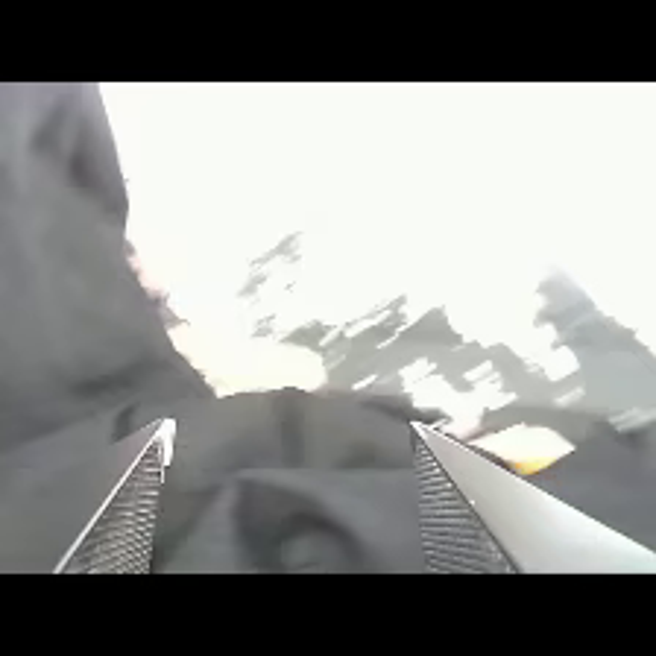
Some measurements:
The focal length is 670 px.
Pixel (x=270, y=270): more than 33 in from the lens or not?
no
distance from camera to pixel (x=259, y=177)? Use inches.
15.1 in
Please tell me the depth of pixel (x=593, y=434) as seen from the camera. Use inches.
11.3 in
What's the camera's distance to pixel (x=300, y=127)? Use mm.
376 mm
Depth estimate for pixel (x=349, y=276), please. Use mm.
350 mm
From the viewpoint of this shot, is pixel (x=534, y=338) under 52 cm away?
yes
